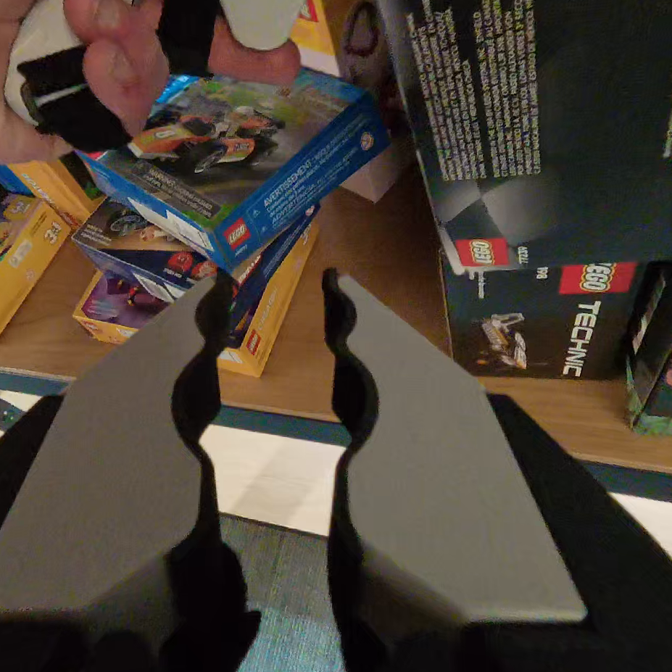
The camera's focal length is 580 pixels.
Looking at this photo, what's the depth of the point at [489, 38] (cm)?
17

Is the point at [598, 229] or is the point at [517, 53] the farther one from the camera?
point at [598, 229]

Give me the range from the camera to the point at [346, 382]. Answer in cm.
11

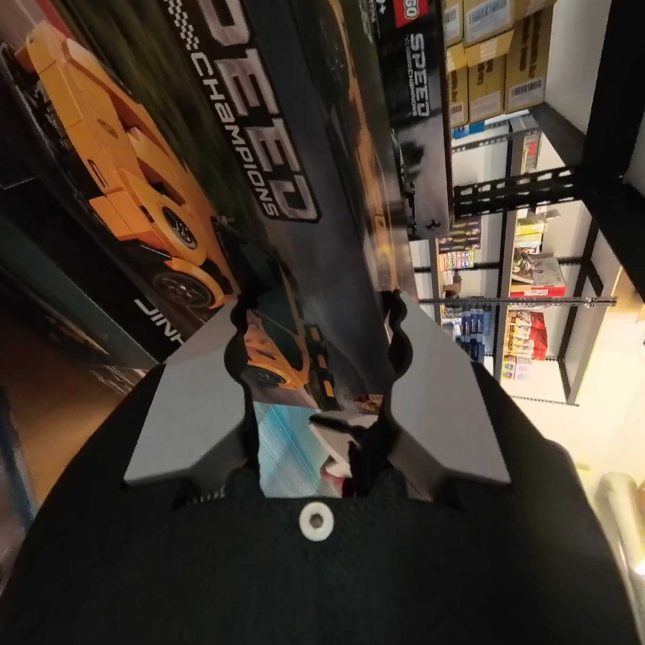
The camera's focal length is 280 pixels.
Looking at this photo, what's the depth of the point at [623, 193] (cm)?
42

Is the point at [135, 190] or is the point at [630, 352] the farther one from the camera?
point at [630, 352]

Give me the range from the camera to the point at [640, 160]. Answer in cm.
41

